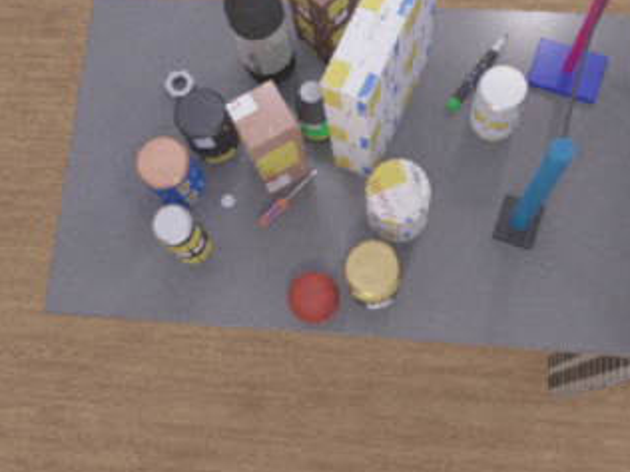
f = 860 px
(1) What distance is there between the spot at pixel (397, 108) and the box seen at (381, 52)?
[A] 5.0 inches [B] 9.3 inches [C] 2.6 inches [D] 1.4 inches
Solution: B
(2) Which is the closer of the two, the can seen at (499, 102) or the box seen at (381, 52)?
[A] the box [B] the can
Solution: A
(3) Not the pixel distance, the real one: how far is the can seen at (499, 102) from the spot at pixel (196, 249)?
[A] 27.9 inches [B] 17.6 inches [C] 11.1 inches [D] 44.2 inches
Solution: B
